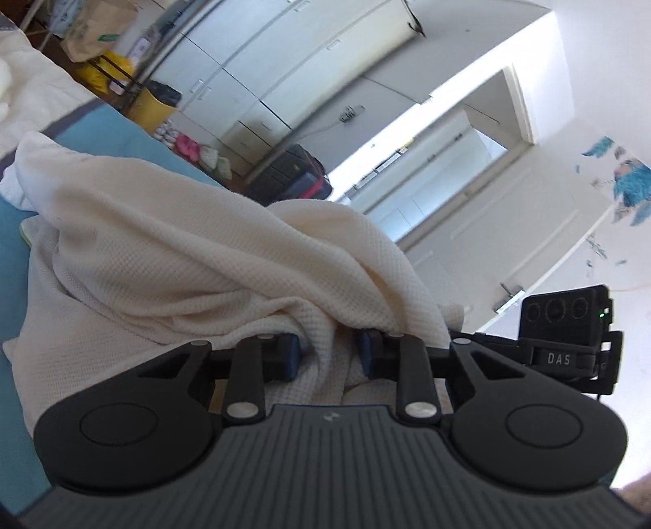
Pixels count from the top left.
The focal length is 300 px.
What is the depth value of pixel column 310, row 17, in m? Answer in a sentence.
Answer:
Pixel column 310, row 17 sits about 1.36m away.
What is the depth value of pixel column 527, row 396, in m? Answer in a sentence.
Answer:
Pixel column 527, row 396 sits about 0.06m away.
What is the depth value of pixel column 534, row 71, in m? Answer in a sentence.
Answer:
Pixel column 534, row 71 sits about 1.35m away.
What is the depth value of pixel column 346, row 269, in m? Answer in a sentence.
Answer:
Pixel column 346, row 269 sits about 0.12m away.
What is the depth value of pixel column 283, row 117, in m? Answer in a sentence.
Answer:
Pixel column 283, row 117 sits about 1.84m away.
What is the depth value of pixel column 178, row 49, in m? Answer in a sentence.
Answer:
Pixel column 178, row 49 sits about 1.20m away.
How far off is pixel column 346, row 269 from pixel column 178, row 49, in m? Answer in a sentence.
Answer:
The distance is about 1.75m.
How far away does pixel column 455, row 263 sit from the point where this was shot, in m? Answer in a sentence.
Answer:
The depth is 1.88m.
